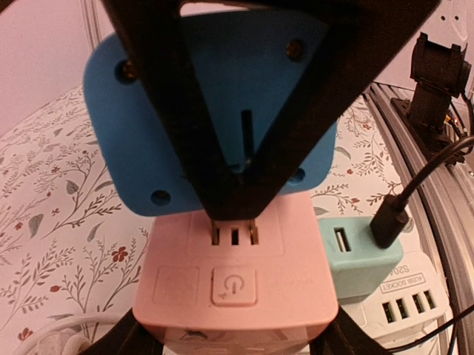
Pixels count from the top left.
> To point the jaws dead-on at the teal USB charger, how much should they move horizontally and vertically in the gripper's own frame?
Slide 4.7 centimetres right and 2.1 centimetres up.
